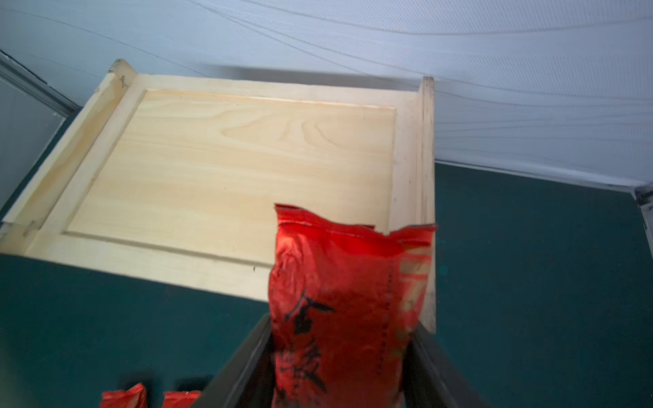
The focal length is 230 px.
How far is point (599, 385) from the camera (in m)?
0.293
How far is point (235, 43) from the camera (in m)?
0.319
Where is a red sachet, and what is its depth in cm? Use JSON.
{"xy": [338, 283], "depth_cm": 6.8}
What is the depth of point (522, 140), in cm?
36.2
